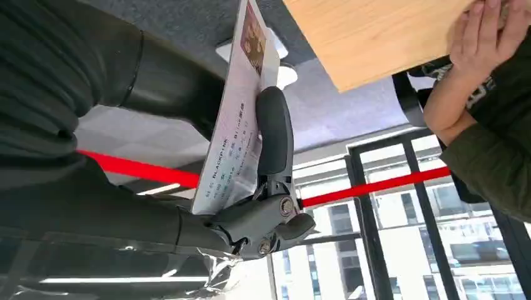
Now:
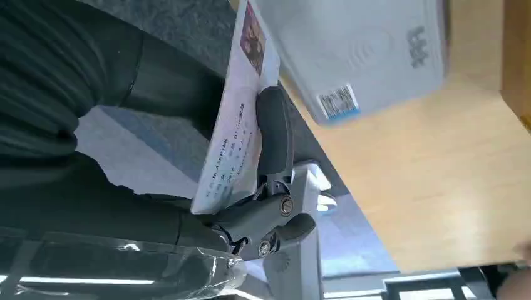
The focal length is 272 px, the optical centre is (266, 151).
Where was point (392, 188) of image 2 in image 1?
out of view
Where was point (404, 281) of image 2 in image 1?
[364, 144]
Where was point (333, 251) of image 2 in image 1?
[299, 125]
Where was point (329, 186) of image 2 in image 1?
[286, 53]
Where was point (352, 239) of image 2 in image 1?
[316, 110]
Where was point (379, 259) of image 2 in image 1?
[342, 126]
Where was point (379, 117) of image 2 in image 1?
out of view
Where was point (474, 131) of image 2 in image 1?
out of view
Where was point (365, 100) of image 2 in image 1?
out of view
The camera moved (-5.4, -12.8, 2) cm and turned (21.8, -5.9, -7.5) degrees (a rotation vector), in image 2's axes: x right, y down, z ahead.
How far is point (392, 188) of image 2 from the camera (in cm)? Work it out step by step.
In image 1: out of view, so can't triangulate
Depth by eye ≈ 30.6 cm
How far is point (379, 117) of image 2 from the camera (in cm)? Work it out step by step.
In image 1: out of view, so can't triangulate
Depth by eye ≈ 23.0 cm
